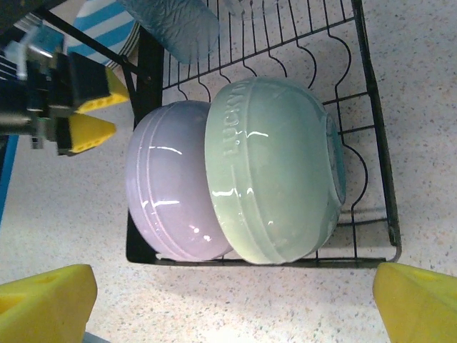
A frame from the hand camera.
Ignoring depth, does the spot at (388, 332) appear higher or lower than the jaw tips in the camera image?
In the camera image, the spot at (388, 332) appears lower than the jaw tips.
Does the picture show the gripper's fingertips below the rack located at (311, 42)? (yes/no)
Yes.
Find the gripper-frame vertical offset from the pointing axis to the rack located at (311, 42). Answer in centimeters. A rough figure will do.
Shift 7 cm up.
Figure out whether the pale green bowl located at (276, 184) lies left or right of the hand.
That's right.
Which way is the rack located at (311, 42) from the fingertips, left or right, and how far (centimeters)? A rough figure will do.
Best guess: 10 cm right.
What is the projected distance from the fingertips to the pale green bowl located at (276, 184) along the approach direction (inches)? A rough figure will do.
Roughly 3 in ahead of the tips.
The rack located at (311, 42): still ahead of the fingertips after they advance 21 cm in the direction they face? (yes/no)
Yes
